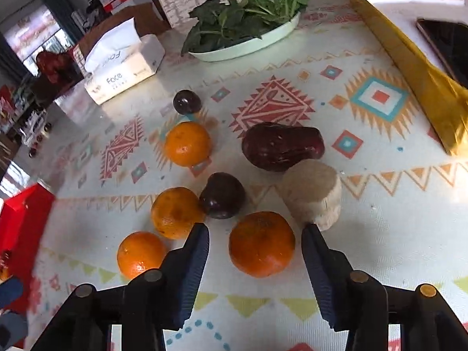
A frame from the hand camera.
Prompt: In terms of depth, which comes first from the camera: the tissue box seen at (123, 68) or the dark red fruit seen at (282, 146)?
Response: The dark red fruit

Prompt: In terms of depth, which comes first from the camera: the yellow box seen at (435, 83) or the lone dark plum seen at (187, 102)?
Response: The yellow box

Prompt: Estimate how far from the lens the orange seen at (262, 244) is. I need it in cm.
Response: Approximately 10.4 cm

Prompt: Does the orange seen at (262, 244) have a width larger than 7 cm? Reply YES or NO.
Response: NO

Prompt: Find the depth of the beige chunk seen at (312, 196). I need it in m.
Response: Approximately 0.107 m

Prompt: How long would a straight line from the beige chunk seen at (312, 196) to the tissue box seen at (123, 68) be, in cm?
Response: Approximately 37.0 cm

